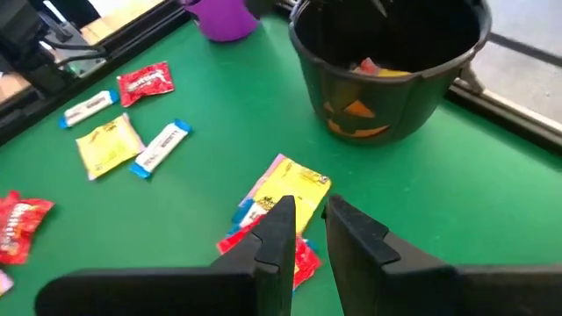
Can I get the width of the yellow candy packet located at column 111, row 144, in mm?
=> roughly 81 mm
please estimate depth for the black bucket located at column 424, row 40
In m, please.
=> 0.336 m, roughly.
